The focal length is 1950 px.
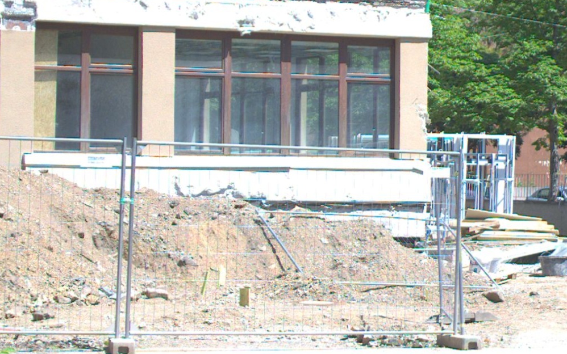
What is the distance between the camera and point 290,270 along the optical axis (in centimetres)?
2804

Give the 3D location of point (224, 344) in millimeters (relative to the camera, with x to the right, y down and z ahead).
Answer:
(-565, 1604, 18838)

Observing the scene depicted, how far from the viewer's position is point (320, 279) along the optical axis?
88.0 ft

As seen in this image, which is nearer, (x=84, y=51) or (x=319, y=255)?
(x=319, y=255)

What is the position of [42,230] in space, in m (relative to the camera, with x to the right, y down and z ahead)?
(-3.11, 0.69, 25.31)

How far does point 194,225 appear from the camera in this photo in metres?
28.2

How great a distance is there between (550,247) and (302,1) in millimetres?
7531

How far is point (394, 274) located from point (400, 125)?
521 inches

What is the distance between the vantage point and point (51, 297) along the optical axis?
23.2 m

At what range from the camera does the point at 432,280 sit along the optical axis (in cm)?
2861

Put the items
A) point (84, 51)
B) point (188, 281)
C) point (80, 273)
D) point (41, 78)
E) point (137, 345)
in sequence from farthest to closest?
1. point (84, 51)
2. point (41, 78)
3. point (188, 281)
4. point (80, 273)
5. point (137, 345)

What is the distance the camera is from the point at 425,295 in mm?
26274

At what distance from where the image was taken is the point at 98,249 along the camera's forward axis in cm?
2690

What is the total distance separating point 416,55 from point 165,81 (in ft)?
18.9

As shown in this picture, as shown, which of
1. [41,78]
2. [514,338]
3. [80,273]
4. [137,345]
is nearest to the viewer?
[137,345]

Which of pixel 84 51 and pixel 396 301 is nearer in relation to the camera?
pixel 396 301

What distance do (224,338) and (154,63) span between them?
20.3 metres

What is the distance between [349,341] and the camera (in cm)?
1973

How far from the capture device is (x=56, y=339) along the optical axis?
1872cm

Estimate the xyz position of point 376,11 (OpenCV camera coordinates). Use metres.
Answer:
(1.96, -3.46, 40.91)

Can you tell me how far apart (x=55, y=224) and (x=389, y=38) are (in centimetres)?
1630

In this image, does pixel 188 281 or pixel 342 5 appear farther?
pixel 342 5

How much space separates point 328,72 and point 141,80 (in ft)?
12.8
